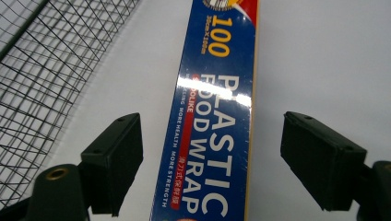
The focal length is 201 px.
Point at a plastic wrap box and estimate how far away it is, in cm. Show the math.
Location: (214, 121)
Endpoints: (171, 108), (251, 113)
Span in pixels = √((251 - 171)² + (113 - 108)²) = 80 px
Physical span ≈ 5.1 cm
Depth = focal length × physical span / span in pixels = 201 × 5.1 / 80 = 12.8 cm
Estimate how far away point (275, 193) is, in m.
0.154
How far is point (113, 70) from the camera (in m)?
0.213
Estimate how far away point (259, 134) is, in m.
0.170
